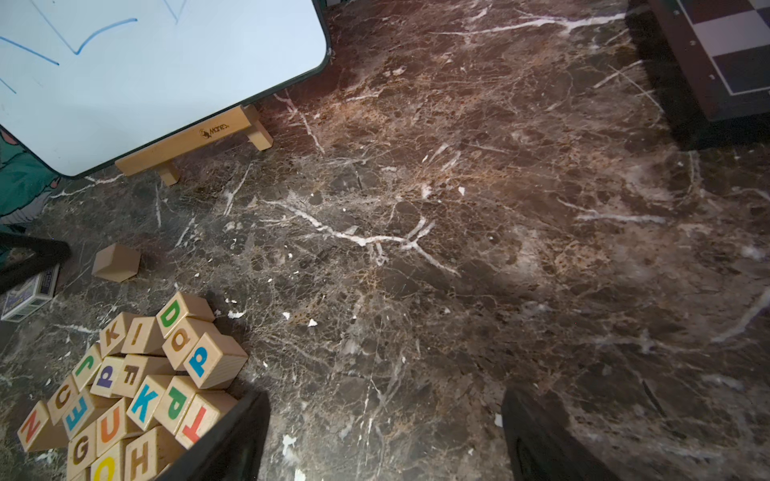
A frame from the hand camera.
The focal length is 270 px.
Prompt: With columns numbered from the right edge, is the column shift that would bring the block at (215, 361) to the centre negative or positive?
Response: negative

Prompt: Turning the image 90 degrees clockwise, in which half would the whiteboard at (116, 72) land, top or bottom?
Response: top

